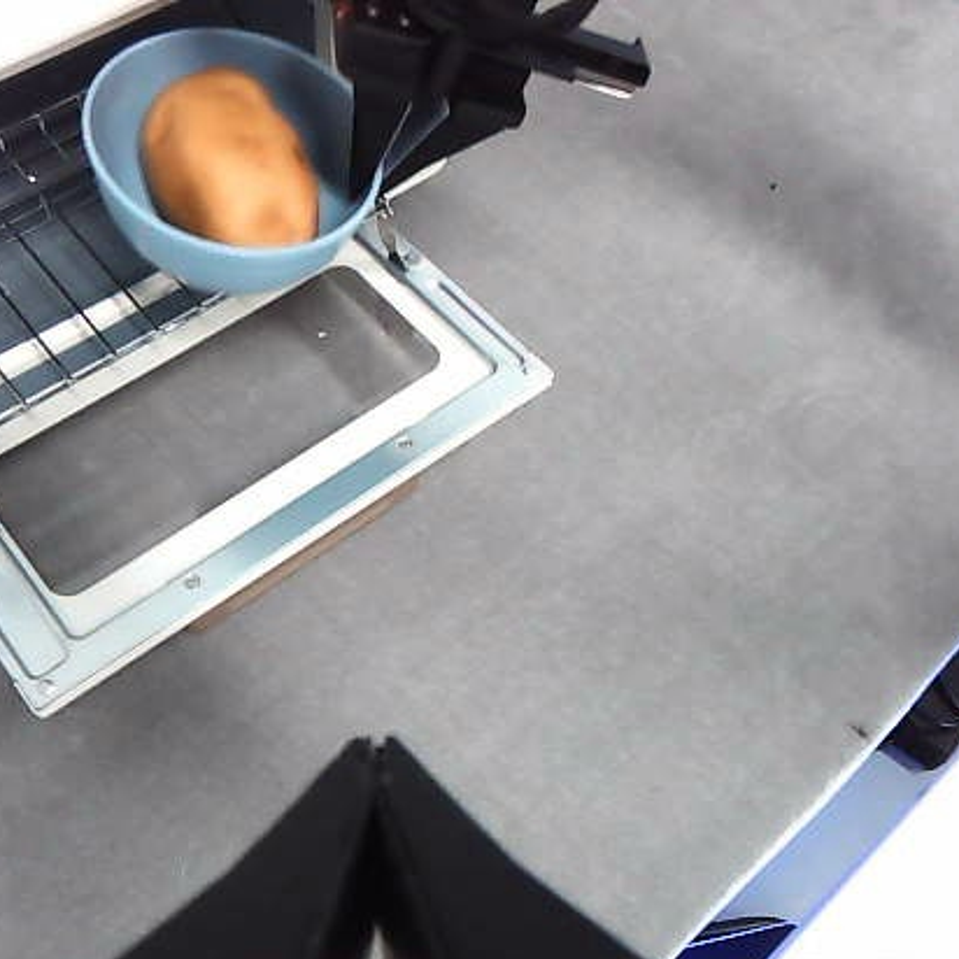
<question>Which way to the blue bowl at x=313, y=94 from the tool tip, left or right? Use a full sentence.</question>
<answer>Compared with the jaws, the blue bowl at x=313, y=94 is off to the left.</answer>
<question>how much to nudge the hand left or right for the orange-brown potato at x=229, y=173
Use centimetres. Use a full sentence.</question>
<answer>The left/right gap between the gripper fingers and the orange-brown potato at x=229, y=173 measures 6.2 cm to the left.</answer>
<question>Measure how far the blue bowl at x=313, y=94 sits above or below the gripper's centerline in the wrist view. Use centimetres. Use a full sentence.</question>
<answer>Looking through the wrist camera, the vertical separation between the gripper's forward line and the blue bowl at x=313, y=94 is 10.1 cm up.</answer>
